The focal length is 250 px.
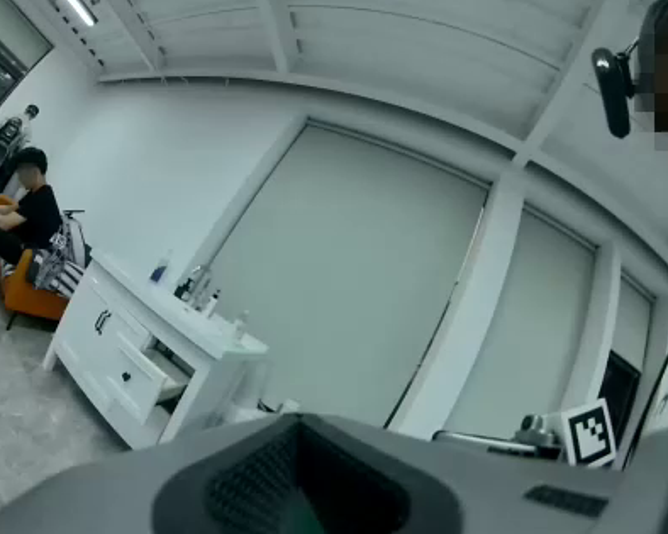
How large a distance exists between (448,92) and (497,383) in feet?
6.470

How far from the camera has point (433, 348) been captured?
1413 millimetres

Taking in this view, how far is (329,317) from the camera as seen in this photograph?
1.566 meters

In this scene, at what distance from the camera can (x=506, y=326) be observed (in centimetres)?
147.1

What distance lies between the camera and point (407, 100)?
1673mm

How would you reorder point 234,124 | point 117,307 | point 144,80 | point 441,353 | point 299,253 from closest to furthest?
1. point 117,307
2. point 441,353
3. point 299,253
4. point 234,124
5. point 144,80

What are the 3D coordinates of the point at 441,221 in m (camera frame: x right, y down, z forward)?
(0.747, -0.322, 1.737)

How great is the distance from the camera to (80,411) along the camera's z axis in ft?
2.704

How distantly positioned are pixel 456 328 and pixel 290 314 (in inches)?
38.74

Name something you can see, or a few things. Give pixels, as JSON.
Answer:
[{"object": "drawer", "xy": [165, 365]}]

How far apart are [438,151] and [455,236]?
0.654 metres

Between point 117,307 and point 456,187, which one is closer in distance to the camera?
point 117,307

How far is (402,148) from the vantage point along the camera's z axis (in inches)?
75.45

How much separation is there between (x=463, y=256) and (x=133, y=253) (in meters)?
2.381

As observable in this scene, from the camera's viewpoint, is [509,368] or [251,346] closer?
[251,346]

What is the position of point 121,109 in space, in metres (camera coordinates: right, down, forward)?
(-2.625, -2.108, 2.368)

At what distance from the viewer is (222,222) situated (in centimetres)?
169.5

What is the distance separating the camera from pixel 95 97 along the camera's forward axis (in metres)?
2.691
